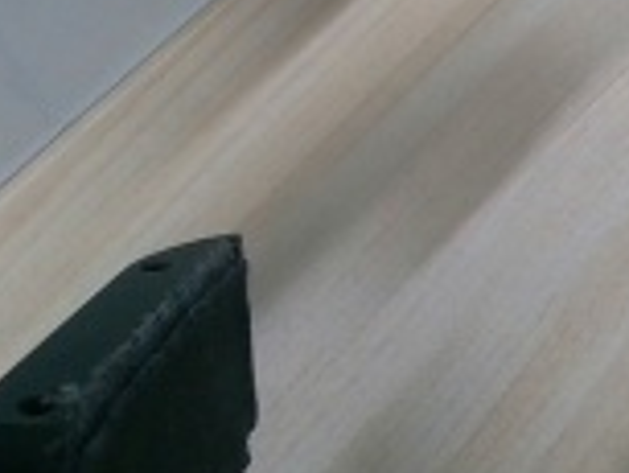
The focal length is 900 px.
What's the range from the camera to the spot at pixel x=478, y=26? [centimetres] Looks like 15.4 centimetres.
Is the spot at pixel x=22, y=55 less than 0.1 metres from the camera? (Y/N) N
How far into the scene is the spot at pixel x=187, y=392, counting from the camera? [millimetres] Looks like 84 millimetres.
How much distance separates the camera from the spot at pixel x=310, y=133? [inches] 5.9 inches or so.
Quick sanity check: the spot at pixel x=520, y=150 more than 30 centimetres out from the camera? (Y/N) N
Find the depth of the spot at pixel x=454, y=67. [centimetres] Depth: 15.1 centimetres.
